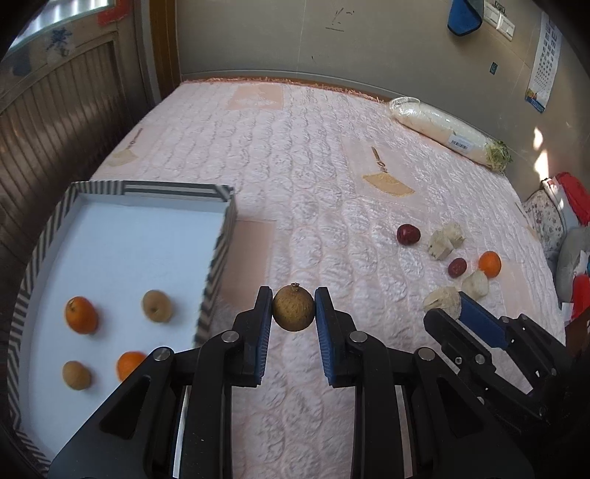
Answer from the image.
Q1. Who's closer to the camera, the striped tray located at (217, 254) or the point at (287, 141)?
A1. the striped tray located at (217, 254)

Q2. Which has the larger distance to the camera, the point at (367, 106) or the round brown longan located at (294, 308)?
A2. the point at (367, 106)

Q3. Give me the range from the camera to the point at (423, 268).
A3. 20.7 cm

